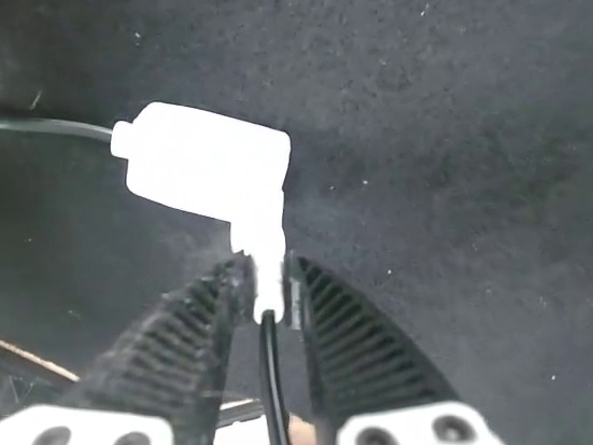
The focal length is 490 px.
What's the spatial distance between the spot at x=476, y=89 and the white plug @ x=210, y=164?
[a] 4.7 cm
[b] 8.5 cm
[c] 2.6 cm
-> [b] 8.5 cm
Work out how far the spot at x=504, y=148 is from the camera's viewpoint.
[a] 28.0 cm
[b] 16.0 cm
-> [b] 16.0 cm
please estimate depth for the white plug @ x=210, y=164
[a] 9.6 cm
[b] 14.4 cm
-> [b] 14.4 cm
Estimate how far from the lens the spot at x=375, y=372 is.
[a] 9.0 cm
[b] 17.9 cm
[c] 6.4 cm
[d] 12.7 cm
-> [a] 9.0 cm
